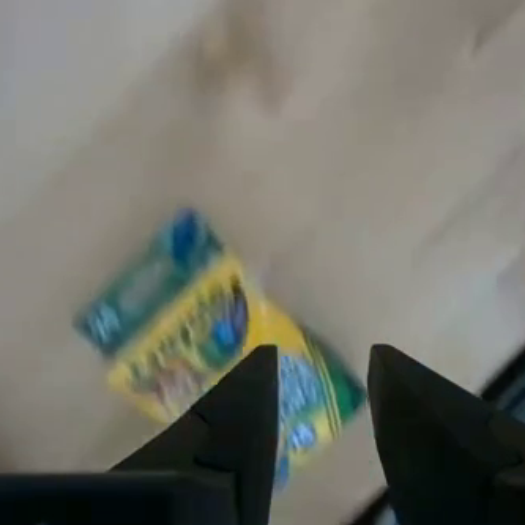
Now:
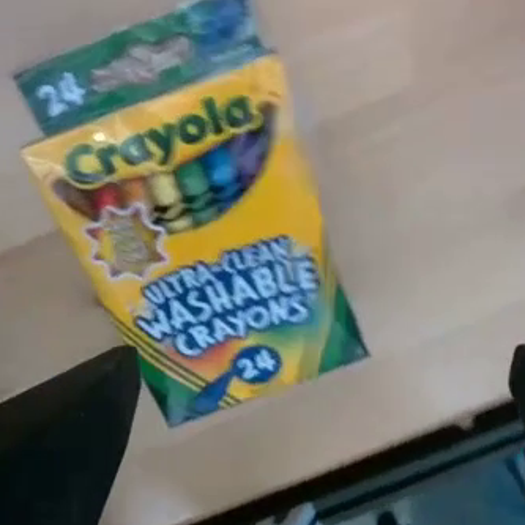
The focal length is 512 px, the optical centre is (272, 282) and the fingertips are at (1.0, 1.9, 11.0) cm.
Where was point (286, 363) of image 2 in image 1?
[318, 430]
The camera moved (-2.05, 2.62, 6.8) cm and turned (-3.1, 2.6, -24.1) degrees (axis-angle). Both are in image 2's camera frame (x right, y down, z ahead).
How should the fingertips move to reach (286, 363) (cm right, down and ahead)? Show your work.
In image 1: (318, 430)
Lens distortion: small
Corrected for the turn = (318, 430) rotated by (3.1, -2.6, 24.1) degrees = (237, 402)
Disparity in x = 237 - 286 = -49 px
Pixels from centre = 237 - 272 = -35 px
Depth = (focal length × move right - pixels from centre × move ahead) / disparity = (512 × (-2.05) - (-35) × 6.8) / (-49) = (-1049.6 - (-238)) / (-49) = -811.6 / (-49) = 16.6 cm
Right of the camera = (x - centre x) × depth / focal length = (286 - 272) × 16.6 / 512 = 0.5 cm
Down from the camera = (y - centre y) × depth / focal length = (363 - 282) × 16.6 / 512 = 2.6 cm
From the fingertips = (right, down, depth) - fingertips = (0.5, 2.6, 16.6) - (1.0, 1.9, 11.0) = (-0.5, 0.7, 5.6) cm
Between the fingers? no
